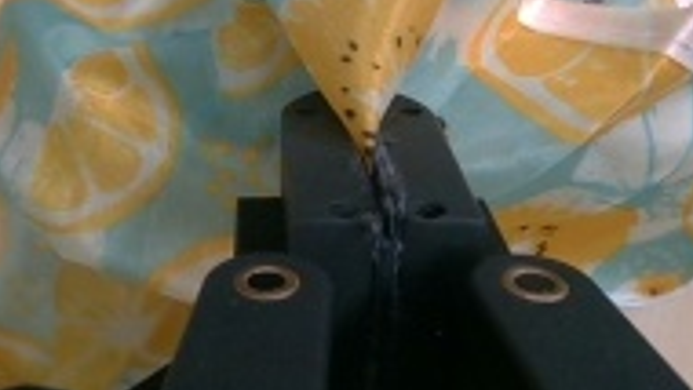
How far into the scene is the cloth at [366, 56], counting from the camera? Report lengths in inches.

3.9 in

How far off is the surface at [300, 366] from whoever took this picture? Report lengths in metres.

0.063 m

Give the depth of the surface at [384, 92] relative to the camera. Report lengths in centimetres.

10.1 cm

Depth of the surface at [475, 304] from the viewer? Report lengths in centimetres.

7.3 cm

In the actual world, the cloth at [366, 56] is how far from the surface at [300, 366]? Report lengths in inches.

1.8 in

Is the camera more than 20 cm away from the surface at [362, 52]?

no

